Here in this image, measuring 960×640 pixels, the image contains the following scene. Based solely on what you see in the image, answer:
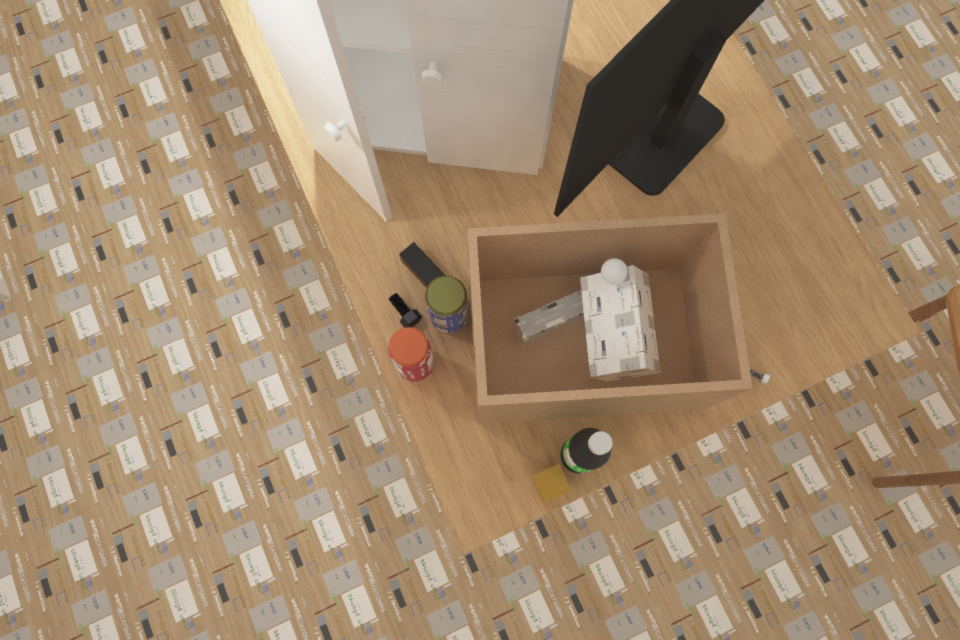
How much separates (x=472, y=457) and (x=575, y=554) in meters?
0.826

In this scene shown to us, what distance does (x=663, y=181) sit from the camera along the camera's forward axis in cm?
133.5

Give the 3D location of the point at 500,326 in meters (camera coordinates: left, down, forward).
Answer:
(-0.035, 0.011, 1.275)

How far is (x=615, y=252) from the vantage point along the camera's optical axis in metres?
1.195

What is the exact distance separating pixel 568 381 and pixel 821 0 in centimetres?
178.7

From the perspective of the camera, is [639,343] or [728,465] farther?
[728,465]

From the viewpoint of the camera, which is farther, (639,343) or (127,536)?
(127,536)

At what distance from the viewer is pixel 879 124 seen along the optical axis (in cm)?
221.8

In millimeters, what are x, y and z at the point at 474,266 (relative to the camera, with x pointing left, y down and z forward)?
(8, -77, 1074)

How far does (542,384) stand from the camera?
1251mm

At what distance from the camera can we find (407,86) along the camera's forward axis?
1378 mm

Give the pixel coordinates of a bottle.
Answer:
[586, 450]

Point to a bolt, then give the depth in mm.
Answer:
(405, 311), 1262 mm

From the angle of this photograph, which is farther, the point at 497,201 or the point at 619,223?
the point at 497,201

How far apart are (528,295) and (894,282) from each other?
1351 mm

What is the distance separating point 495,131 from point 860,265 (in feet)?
2.240

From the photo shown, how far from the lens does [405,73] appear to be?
138.4 centimetres

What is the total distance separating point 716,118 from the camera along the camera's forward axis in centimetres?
136.6

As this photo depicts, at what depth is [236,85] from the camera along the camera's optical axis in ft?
7.361
